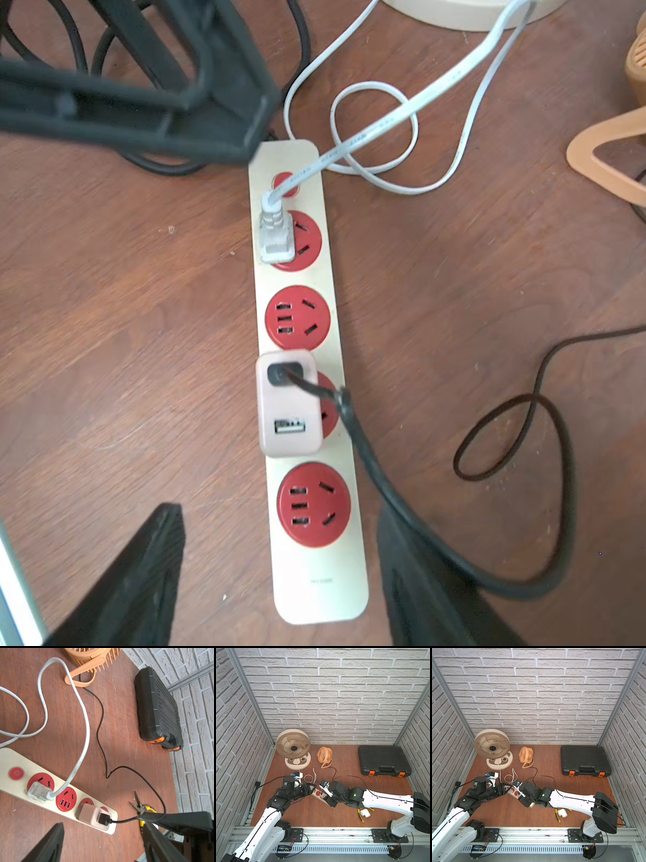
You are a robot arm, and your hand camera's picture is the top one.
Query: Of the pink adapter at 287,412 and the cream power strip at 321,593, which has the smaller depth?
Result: pink adapter
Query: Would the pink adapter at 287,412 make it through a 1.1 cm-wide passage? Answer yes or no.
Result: no
